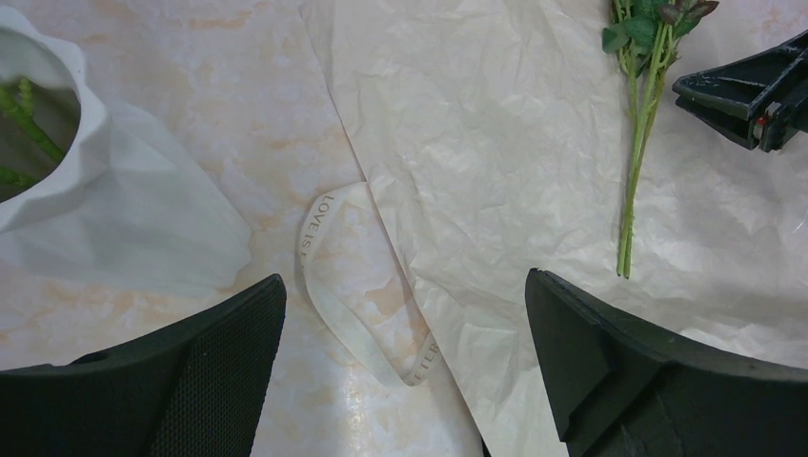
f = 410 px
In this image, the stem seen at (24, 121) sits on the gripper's left.
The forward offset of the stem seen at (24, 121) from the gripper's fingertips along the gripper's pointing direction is 37 mm.
